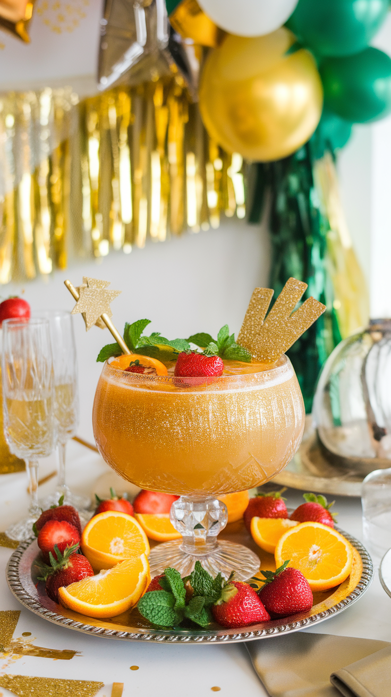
The sliced orange half at [109, 589] lies at roughly 86.4 centimeters from the camera.
The silver serving platter at [182, 635] lies at roughly 81.6 centimeters from the camera.
The champagne flute at [64, 398] lies at roughly 118.2 centimeters from the camera.
The gold metallic balloon at [261, 95] lies at roughly 170.3 centimeters from the camera.
The mint leaf sprig at [145, 343] lies at roughly 95.4 centimeters from the camera.
The clear drinking glass at [199, 448] lies at roughly 86.9 centimeters from the camera.
